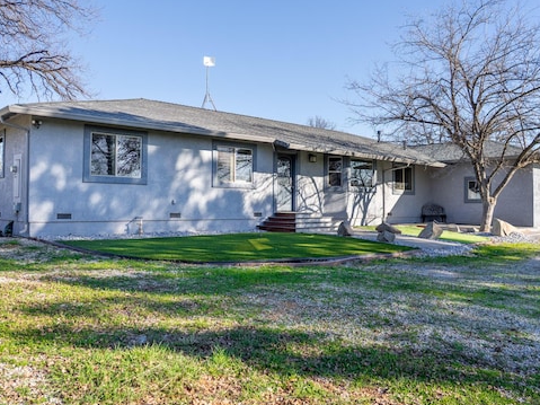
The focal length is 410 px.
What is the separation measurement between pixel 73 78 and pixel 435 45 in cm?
1606

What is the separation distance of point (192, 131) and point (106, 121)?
2247 mm

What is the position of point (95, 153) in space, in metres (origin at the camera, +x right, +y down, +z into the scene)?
(-4.36, -1.21, 10.08)

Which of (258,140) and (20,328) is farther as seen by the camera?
(258,140)

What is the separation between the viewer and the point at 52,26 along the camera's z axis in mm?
18025

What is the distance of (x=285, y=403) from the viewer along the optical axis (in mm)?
2276

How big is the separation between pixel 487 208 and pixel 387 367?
43.0 ft

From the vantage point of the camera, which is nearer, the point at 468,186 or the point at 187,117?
the point at 187,117

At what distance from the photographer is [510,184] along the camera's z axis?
17.3 metres

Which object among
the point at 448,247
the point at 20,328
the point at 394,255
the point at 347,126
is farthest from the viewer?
the point at 347,126

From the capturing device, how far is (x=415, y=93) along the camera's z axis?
1326 cm

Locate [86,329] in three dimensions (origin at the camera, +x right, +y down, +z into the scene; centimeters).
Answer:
(-145, 100, 322)

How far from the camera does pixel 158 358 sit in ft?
8.91

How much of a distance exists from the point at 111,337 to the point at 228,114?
46.5 ft

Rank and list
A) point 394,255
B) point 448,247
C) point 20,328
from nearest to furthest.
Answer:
1. point 20,328
2. point 394,255
3. point 448,247

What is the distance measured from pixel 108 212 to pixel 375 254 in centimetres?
648

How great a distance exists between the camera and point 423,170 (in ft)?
62.0

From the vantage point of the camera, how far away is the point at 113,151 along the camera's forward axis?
34.0ft

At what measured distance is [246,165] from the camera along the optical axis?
12.8 metres

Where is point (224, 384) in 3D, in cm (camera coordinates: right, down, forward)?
(-27, 107, 245)

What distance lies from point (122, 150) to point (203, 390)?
9.15 m

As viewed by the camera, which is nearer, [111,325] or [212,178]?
[111,325]

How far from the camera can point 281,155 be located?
14.0 metres
